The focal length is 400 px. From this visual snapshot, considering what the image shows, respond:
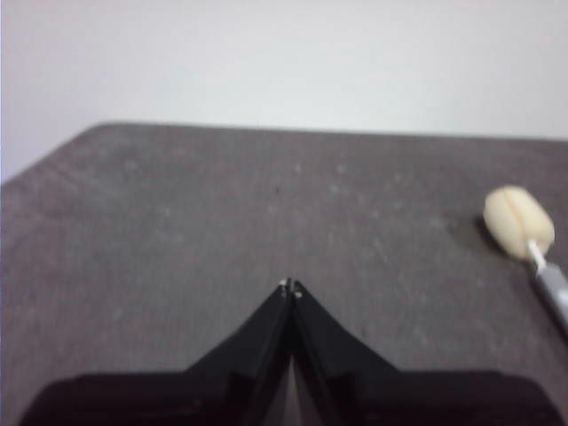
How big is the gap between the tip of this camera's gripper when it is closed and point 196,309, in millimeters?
204

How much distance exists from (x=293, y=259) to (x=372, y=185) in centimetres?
20.9

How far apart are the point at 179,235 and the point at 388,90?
0.48 meters

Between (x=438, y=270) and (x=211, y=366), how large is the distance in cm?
33.7

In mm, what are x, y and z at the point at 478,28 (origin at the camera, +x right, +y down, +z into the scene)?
(308, -303, 663)

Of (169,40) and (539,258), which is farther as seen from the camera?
(169,40)

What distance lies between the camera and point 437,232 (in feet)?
1.45

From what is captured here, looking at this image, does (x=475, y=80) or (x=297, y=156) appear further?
(x=475, y=80)

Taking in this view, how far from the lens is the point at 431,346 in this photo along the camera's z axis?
0.29 metres

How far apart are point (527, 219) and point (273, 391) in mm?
370

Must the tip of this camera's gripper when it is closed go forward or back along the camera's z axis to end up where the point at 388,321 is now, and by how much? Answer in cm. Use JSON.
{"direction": "forward", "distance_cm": 18.2}

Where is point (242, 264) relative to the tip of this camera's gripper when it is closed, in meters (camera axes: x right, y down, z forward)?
(-0.044, 0.020, 0.238)

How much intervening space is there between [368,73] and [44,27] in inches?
21.36

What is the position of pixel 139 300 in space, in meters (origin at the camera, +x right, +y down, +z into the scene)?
(-0.120, 0.069, 0.323)

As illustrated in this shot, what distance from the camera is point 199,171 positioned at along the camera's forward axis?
0.55 meters

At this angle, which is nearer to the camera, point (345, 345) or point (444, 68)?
point (345, 345)

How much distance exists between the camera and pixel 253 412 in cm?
7.5

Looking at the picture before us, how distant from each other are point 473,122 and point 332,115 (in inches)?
10.15

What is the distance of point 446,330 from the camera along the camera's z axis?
310 mm

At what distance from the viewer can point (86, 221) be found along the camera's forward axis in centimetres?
42.5

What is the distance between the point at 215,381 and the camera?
0.06 meters

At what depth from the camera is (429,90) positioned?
0.71 m

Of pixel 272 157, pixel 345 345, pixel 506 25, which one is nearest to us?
pixel 345 345

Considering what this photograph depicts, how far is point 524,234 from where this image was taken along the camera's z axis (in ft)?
1.26

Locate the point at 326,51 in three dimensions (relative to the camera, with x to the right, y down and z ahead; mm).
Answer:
(59, -272, 680)

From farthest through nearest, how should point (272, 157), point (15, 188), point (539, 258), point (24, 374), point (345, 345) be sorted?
point (272, 157), point (15, 188), point (539, 258), point (24, 374), point (345, 345)

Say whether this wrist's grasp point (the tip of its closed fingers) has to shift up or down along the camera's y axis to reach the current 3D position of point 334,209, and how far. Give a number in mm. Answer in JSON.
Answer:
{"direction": "up", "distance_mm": 32}
